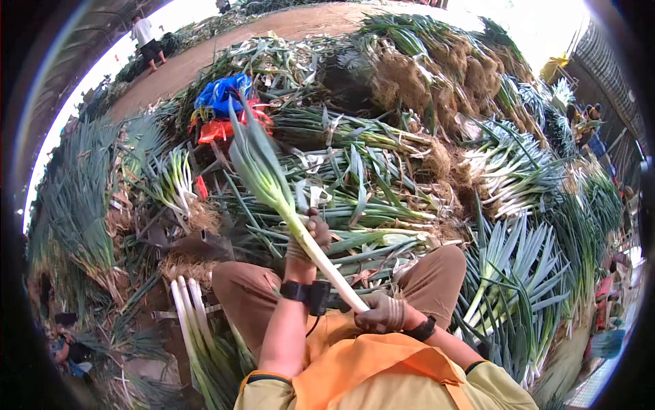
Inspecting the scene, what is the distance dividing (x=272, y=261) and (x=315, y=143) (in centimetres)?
65.4

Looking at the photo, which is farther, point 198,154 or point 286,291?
point 198,154

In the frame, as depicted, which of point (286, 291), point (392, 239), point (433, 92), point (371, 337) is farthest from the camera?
point (433, 92)

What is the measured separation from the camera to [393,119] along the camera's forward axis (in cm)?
122.5

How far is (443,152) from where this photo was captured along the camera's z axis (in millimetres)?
972

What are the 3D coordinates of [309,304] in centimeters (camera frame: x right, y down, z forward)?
(-4.9, 17.9, 37.4)

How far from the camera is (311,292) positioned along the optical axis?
0.377 m

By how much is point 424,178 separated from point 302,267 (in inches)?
36.03

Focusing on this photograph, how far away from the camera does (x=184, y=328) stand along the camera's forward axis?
1.838 ft

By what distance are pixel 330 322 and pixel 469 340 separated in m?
0.441

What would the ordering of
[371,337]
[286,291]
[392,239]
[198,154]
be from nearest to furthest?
1. [371,337]
2. [286,291]
3. [392,239]
4. [198,154]

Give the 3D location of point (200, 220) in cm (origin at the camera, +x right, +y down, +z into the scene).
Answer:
(-51.2, 3.4, 68.1)

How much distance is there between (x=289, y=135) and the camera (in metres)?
1.135

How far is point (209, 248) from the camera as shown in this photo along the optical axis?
0.768 meters

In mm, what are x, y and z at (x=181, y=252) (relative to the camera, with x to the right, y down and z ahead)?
(-633, 172, 685)

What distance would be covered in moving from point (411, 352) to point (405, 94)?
136.2cm

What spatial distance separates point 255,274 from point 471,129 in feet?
5.613

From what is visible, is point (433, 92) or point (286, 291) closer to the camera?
point (286, 291)

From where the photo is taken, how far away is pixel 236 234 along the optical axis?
0.960 meters

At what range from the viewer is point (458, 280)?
48.6 cm

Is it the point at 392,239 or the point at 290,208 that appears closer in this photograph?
the point at 290,208

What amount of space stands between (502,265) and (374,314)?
2.193 ft

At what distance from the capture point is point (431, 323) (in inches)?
13.74
